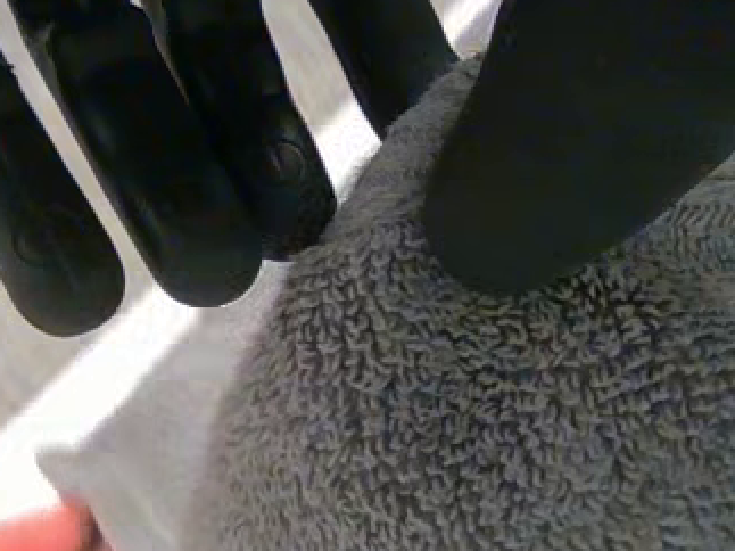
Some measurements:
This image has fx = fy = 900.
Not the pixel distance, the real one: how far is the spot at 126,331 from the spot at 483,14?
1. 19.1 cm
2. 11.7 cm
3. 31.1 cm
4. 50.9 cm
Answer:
3
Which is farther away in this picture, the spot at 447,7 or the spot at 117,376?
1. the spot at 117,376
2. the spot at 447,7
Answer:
2
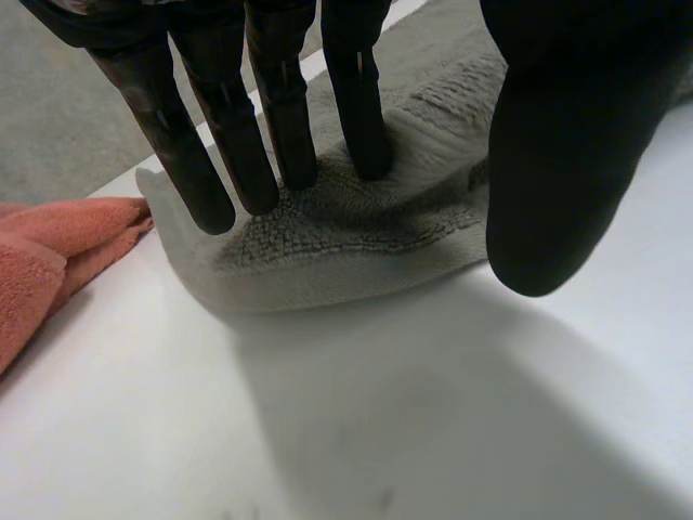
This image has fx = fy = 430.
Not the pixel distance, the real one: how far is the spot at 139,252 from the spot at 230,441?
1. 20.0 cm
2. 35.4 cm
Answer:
1
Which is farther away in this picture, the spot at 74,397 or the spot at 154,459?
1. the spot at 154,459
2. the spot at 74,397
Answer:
2
